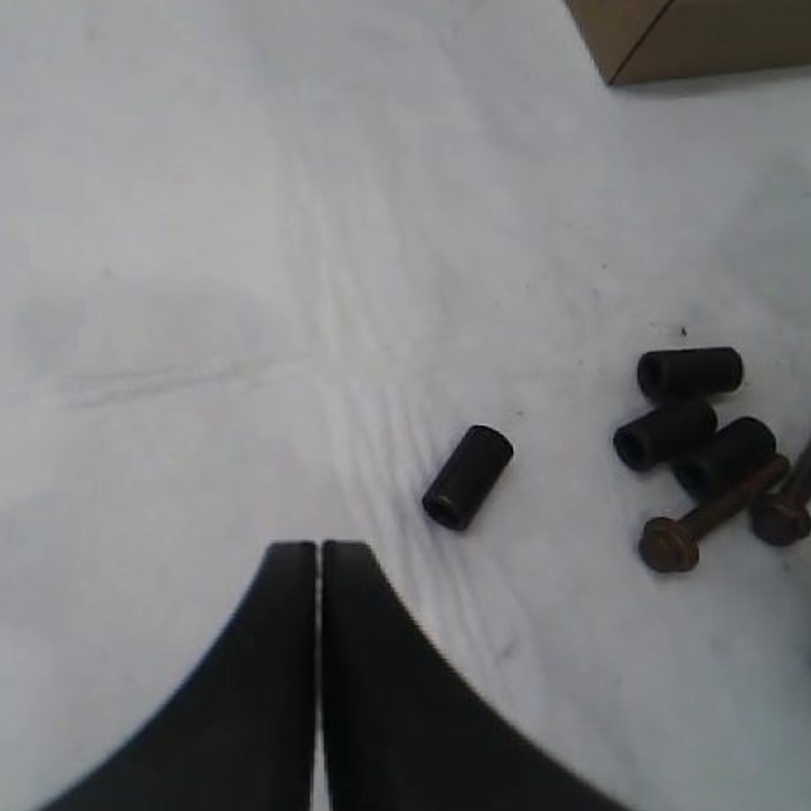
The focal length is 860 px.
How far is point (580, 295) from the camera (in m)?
0.342
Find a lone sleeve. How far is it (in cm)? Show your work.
Location: (468, 479)
Edges: (438, 522), (496, 432)
Apparent size = sqrt((496 - 438)^2 + (522 - 432)^2) = 107 px
Physical size: about 3.6 cm
Distance from the camera = focal length * physical size / apparent size = 860 * 3.6 / 107 = 28.9 cm
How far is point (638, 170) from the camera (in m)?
0.375
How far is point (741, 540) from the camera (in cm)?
31.3
